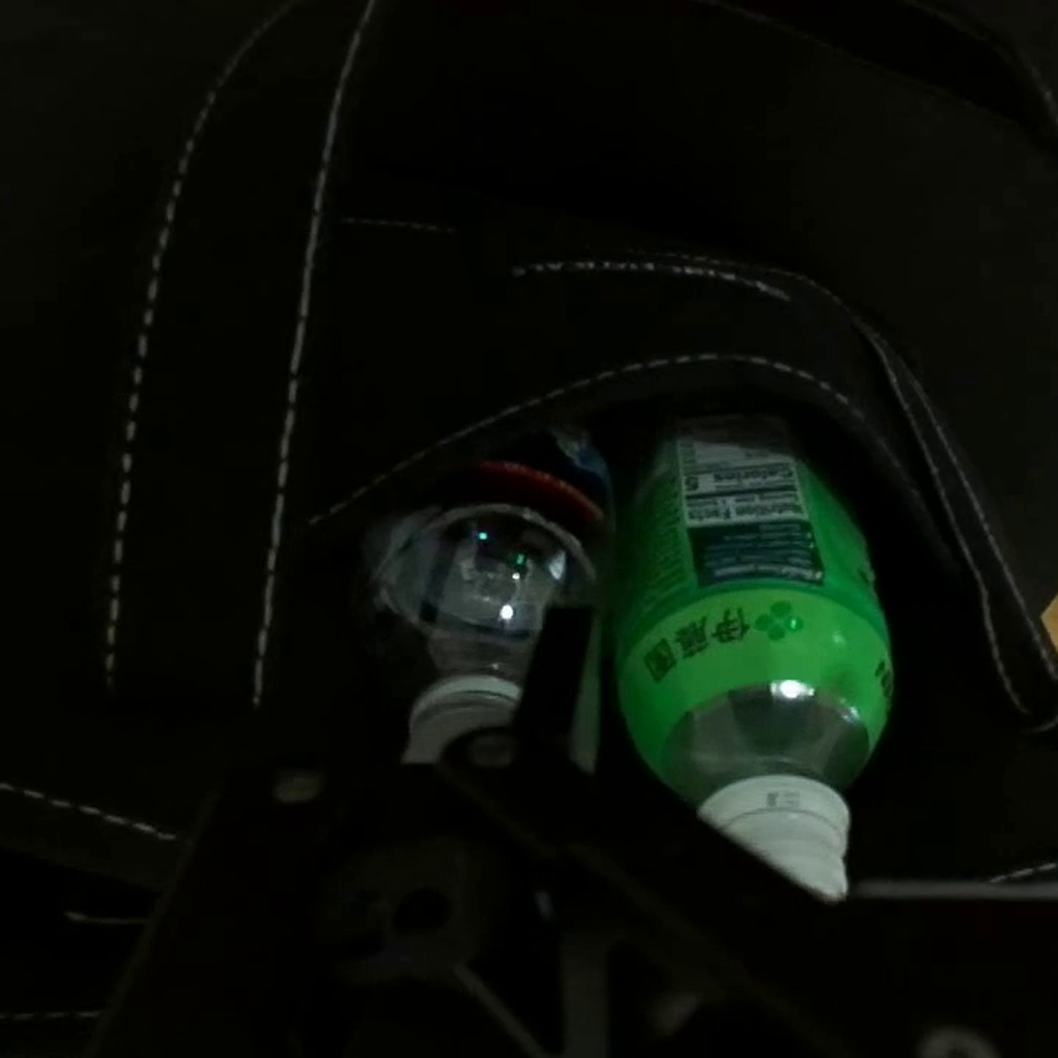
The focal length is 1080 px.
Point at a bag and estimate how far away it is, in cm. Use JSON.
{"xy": [531, 213], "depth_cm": 41.9}
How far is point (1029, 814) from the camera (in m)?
0.232
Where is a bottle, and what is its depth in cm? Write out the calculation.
Pixel: (754, 678)
Edges: (617, 675), (888, 645)
Apparent span = sqrt((888 - 617)^2 + (675 - 645)^2) = 273 px
Real span: about 5.9 cm
Depth = focal length * real span / apparent span = 1080 * 5.9 / 273 = 23.3 cm
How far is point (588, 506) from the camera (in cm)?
26.0
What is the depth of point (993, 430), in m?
0.508
